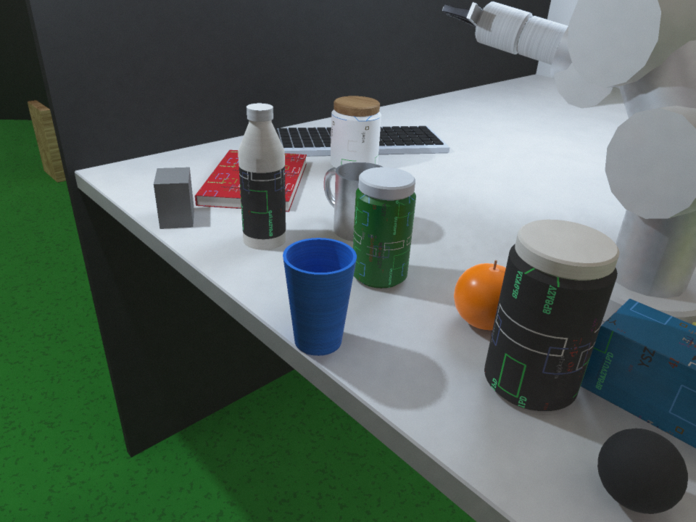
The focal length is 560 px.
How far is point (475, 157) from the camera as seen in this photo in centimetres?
104.2

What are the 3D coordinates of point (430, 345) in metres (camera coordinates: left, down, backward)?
(-0.082, 0.084, -0.553)

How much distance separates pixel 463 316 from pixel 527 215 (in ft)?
1.067

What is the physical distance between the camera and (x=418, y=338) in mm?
563

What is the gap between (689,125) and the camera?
19.09 inches

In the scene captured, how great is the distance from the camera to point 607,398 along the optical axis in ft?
1.621

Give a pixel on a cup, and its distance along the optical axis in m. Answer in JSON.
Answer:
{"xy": [319, 292], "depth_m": 0.487}

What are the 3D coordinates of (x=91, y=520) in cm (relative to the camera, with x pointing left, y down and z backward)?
(50.4, 51.0, -109.9)

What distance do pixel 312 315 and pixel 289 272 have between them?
4.5cm

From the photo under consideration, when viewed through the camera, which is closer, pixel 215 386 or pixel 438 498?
pixel 438 498

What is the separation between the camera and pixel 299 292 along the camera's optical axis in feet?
1.616

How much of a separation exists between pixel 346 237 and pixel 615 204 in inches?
17.76

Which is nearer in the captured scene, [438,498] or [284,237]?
[284,237]

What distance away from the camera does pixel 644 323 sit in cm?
48.1

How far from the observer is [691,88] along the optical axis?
513mm

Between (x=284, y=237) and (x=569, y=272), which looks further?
(x=284, y=237)

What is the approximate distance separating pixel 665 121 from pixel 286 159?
58.7 centimetres

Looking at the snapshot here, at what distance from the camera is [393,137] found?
3.515ft
